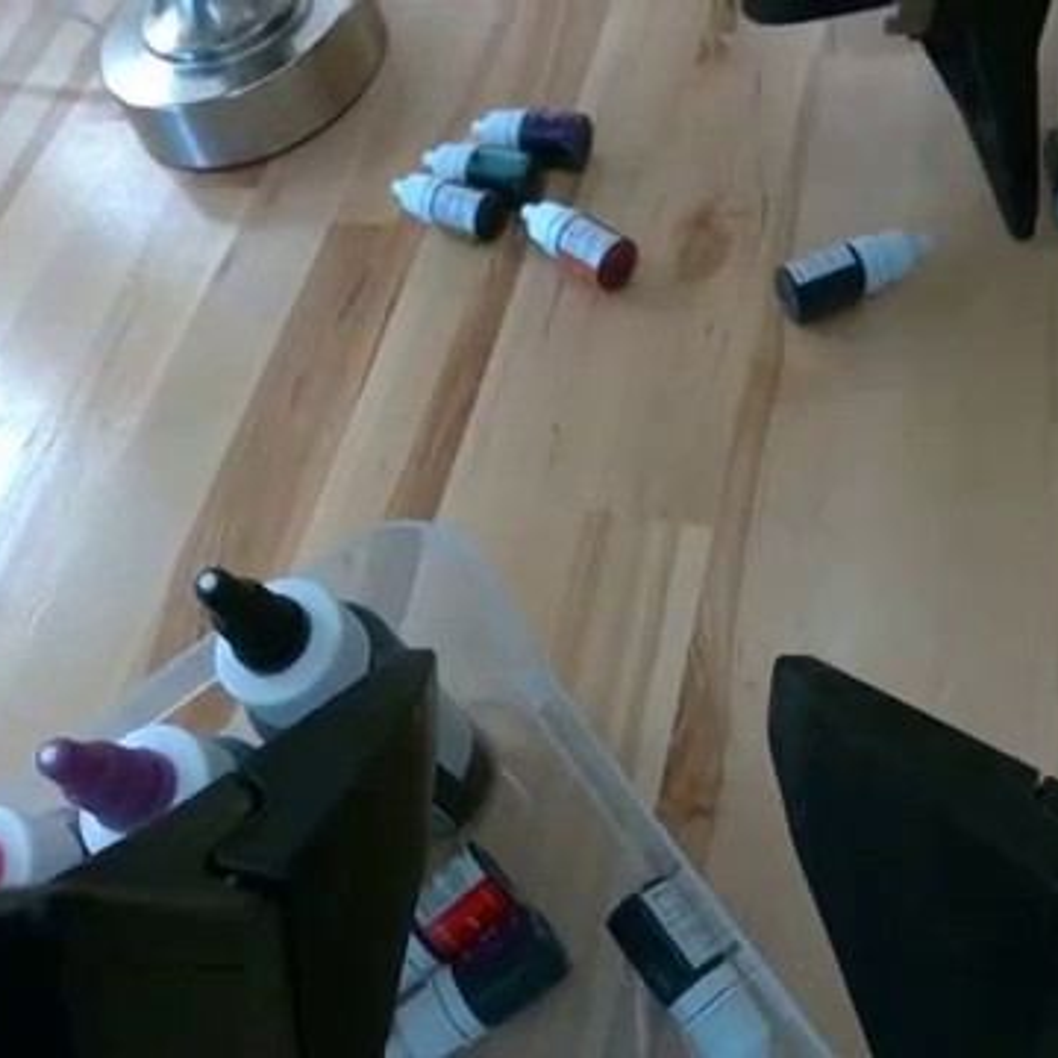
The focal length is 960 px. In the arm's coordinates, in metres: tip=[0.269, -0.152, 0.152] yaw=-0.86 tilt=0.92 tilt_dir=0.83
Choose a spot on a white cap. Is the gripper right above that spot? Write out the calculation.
White cap: at (718, 1015)
Going straight down, the gripper lands at: (672, 917)
Gap right in the picture ≈ 0.009 m
Gap up in the picture ≈ -0.021 m
Picture right, in the arm's axes = (cos(yaw), sin(yaw)) = (cos(-0.86), sin(-0.86)) = (0.652, -0.758)
Picture up, in the arm's axes = (-sin(yaw), cos(yaw)) = (0.758, 0.652)
Move = gap right × picture right + gap up × picture up = 0.009 × (0.652, -0.758) + (-0.021) × (0.758, 0.652) = (-0.010, -0.021) m
Goal = tip + move = (0.269, -0.152) + (-0.010, -0.021) = (0.259, -0.173) m
Length of the move = √((-0.010)² + (-0.021)²) = 0.023 m
Lined up (within 0.02 m)? 0.023 ≥ 0.02, so no
